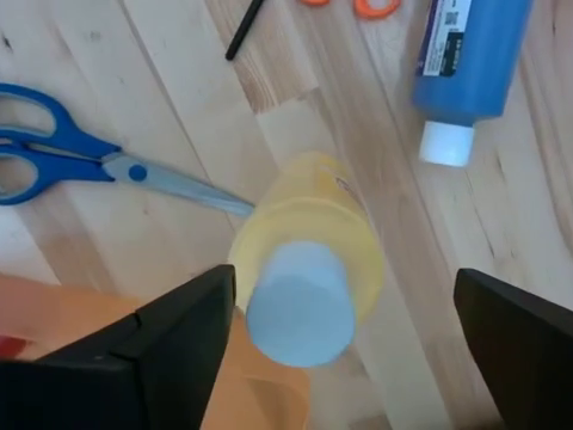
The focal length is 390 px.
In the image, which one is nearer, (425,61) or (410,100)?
(425,61)

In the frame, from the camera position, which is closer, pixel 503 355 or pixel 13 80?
pixel 503 355

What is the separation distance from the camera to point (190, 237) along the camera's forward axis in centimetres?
27.0

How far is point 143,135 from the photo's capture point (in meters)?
0.26

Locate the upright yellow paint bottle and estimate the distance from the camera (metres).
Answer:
[305,269], 0.097 metres

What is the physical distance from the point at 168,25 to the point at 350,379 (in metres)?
0.27

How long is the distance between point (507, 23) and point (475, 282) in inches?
5.94

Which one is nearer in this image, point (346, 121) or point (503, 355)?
point (503, 355)

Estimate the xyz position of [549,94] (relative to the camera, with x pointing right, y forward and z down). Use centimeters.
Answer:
(16.1, 22.6, -7.3)

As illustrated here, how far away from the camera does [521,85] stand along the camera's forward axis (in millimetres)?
226

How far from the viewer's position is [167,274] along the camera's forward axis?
278mm

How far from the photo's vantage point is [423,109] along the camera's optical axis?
0.666ft

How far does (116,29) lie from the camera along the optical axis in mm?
241

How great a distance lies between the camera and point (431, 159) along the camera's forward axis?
20.9 centimetres

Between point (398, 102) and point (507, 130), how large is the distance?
2.81 inches

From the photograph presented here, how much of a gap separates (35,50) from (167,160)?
10.2 centimetres

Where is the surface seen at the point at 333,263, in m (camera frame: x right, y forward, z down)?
(0.013, 0.108, 0.013)

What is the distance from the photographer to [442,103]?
0.19 metres
